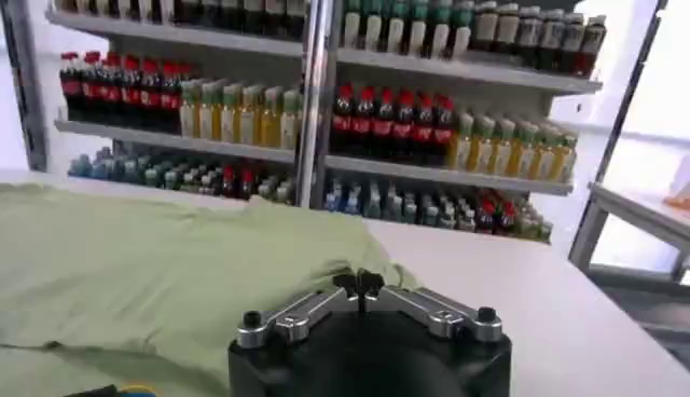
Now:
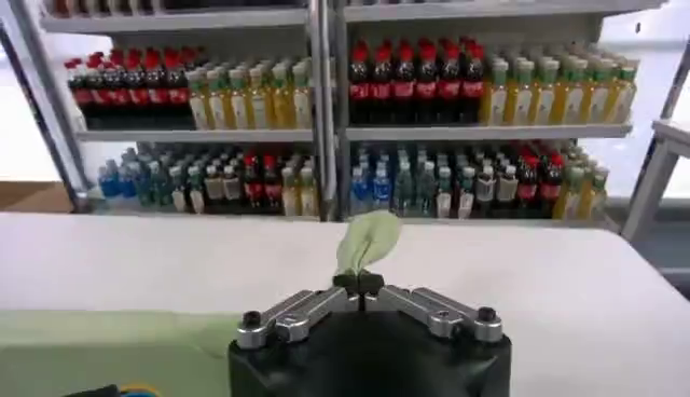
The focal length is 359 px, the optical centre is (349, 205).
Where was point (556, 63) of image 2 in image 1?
[513, 124]
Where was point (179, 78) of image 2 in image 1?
[173, 86]
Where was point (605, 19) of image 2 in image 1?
[554, 98]
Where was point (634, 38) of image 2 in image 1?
[576, 119]
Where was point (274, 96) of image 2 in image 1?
[262, 116]
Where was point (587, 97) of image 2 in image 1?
[537, 157]
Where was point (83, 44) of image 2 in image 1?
[77, 43]
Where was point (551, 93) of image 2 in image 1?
[508, 149]
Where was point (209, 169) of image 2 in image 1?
[186, 177]
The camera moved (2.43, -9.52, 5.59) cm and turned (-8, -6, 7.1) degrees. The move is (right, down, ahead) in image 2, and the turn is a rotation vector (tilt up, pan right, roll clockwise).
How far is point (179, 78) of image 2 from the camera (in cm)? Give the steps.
Same point in image 1: (173, 86)
Lens distortion: small
With the camera's turn undone = (173, 86) rotated by (8, 6, -7.1) degrees = (193, 56)
Parallax in y = 56 − 78 = -22 px
Pixels from centre = 56 − 205 = -149 px
Depth = (focal length × move down − pixels from centre × move ahead) ÷ parallax = (359 × (-9.52) − (-149) × 5.59) ÷ (-22) = (-3417.68 − (-832.91)) ÷ (-22) = -2584.77 ÷ (-22) = 117.5 cm
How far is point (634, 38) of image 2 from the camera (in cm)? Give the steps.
Same point in image 1: (576, 119)
Lens distortion: small
With the camera's turn undone = (576, 119) rotated by (8, 6, -7.1) degrees = (629, 20)
Parallax in y = 20 − 38 = -18 px
Pixels from centre = 20 − 205 = -185 px
Depth = (focal length × move down − pixels from centre × move ahead) ÷ parallax = (359 × (-9.52) − (-185) × 5.59) ÷ (-18) = (-3417.68 − (-1034.15)) ÷ (-18) = -2383.53 ÷ (-18) = 132.4 cm
